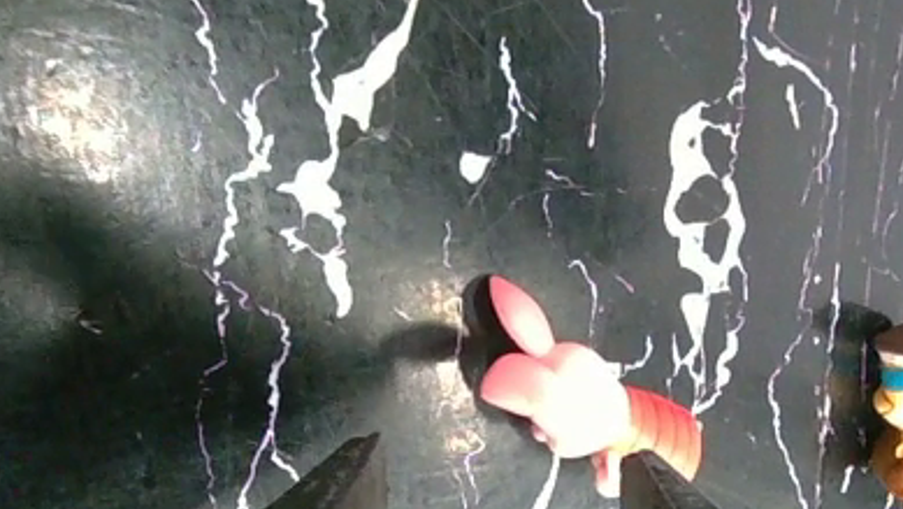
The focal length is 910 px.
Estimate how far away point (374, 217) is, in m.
0.15
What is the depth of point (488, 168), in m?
0.17
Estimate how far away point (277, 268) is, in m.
0.15
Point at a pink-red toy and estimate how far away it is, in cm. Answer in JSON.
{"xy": [553, 384], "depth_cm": 16.8}
